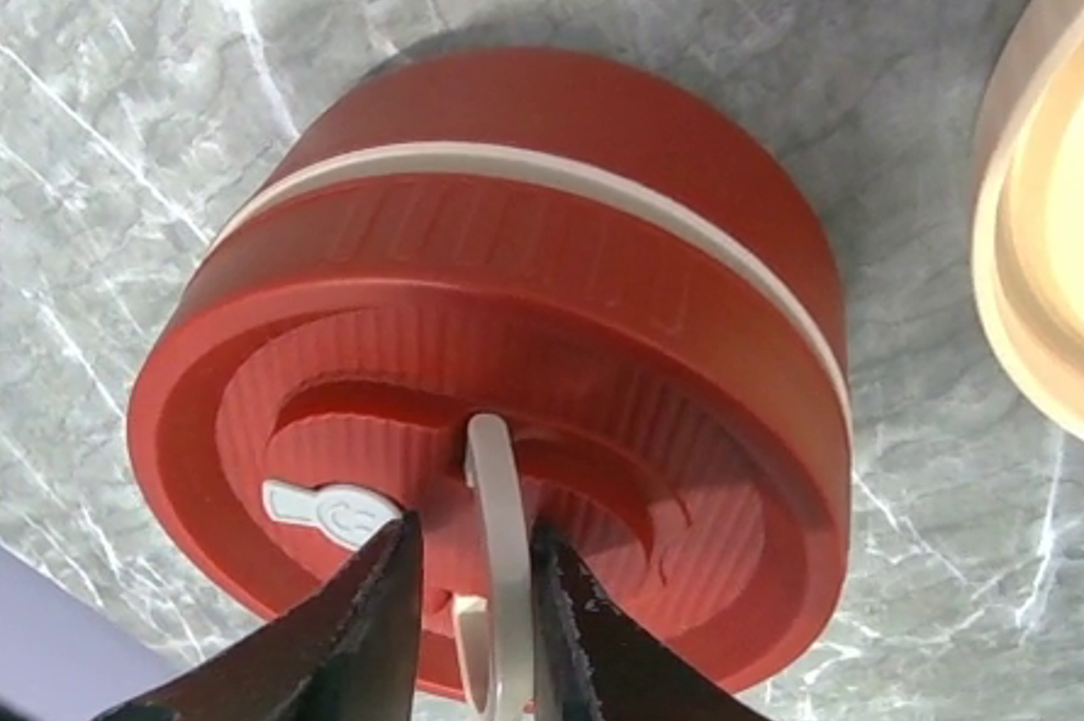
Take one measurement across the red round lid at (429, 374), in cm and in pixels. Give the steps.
Actual size ≈ 10.5 cm
Endpoints: (138, 382), (842, 364)
Size in the image = sqrt((842 - 138)^2 + (382 - 364)^2) = 704 px
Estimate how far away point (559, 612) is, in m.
0.10
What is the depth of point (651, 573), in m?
0.16
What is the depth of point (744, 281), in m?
0.13
